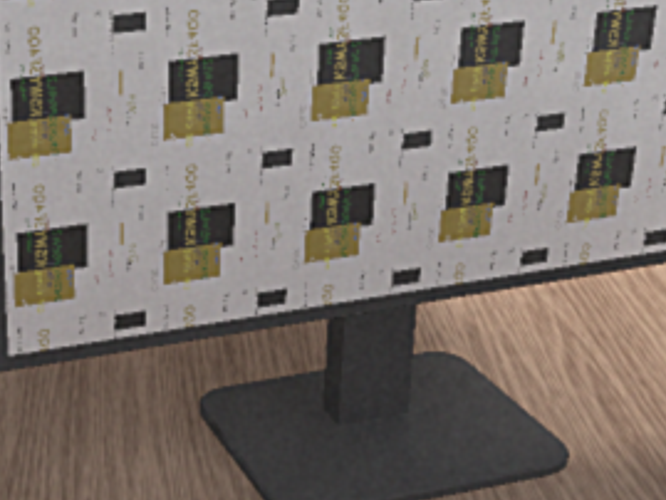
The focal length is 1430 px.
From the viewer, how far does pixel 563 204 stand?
3.387 feet

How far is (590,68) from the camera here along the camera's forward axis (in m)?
1.00

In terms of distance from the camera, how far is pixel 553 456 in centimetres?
102.1

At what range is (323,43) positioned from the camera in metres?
0.90

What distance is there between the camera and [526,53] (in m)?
0.97

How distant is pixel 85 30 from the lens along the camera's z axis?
2.703 feet

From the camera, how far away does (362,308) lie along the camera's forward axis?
993mm
